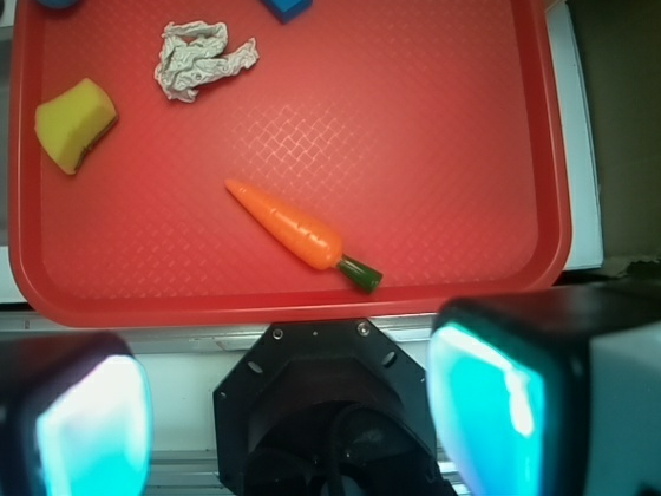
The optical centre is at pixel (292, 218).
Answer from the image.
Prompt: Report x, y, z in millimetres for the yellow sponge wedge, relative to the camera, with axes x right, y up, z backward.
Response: -151, 64, -261

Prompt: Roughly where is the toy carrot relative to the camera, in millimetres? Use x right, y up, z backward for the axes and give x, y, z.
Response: 1, -9, -274

